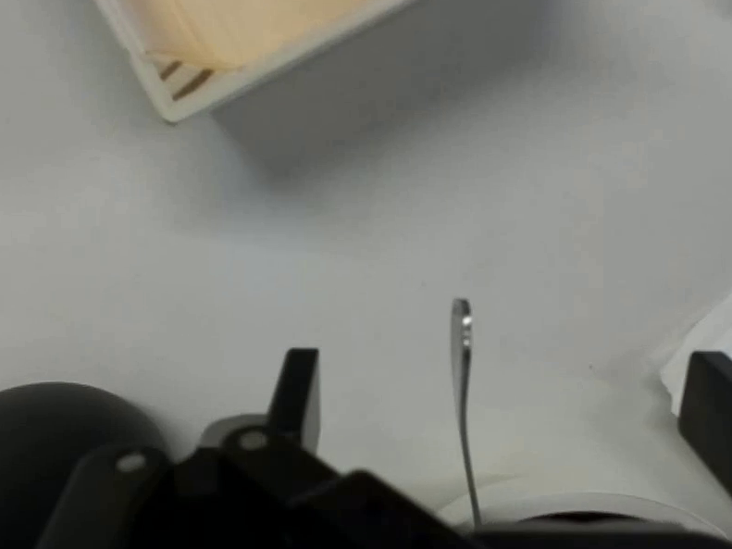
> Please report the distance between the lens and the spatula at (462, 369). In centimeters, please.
Roughly 25.1 cm.
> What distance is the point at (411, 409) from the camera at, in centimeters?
That's 25.8 cm.
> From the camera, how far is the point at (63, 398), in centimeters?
22.3 cm or so.
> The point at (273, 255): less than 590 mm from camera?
Yes.
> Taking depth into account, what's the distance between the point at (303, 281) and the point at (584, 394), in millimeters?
roughly 117 mm
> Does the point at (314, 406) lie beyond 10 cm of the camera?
Yes.
